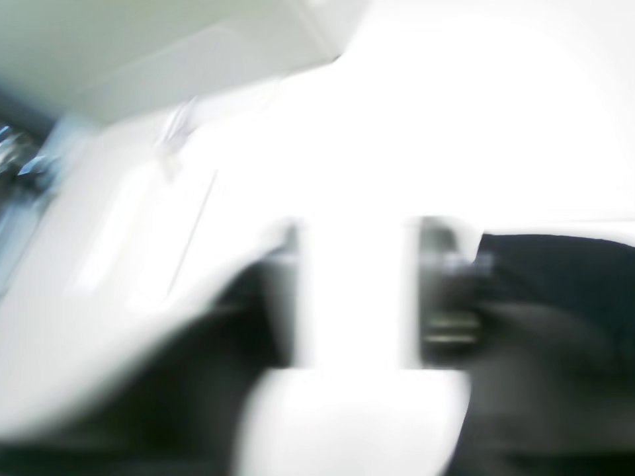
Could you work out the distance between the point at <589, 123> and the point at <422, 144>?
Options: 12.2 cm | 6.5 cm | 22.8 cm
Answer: 12.2 cm
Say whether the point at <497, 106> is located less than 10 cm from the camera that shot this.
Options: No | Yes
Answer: No
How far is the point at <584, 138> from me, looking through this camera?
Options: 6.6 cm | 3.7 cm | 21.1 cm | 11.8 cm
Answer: 21.1 cm
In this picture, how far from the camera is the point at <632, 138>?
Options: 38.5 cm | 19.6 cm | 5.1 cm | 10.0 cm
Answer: 19.6 cm
